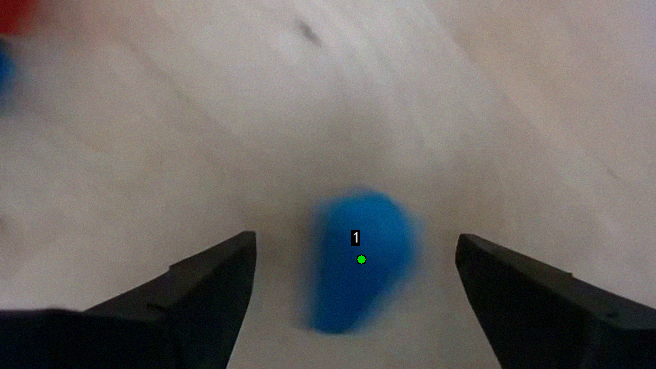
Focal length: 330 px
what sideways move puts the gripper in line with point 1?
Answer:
right 3 mm
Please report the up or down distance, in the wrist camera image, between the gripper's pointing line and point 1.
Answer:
down 20 mm
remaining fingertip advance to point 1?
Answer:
20 mm
